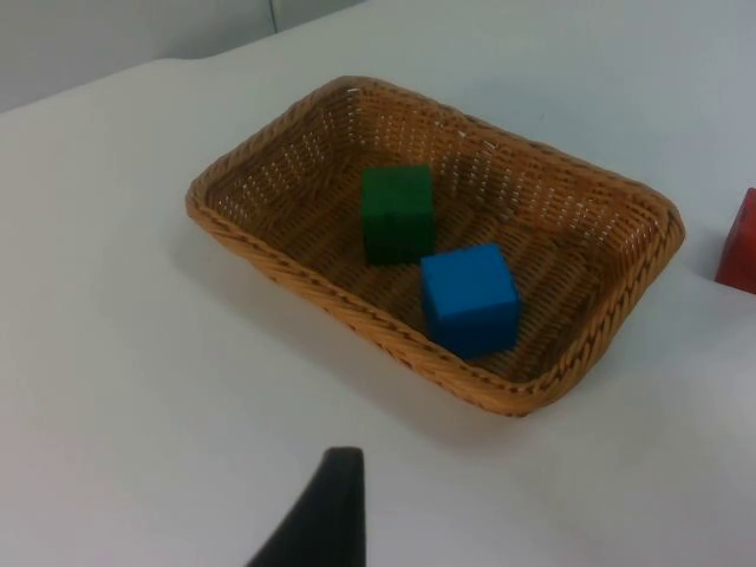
So how far away from us is the green cube in this picture? I need it in millimetres. Roughly is fine.
Answer: ~481 mm
how wide would u say the green cube is
I need it in millimetres. Roughly is fine.
Answer: ~48 mm
If you measured the green cube with a tape, what would you get along its longest side? I need it in millimetres. Roughly is fine.
Answer: ~68 mm
At what distance from the camera does the basket appear? I need it in millimetres. Roughly is fine.
Answer: ~445 mm
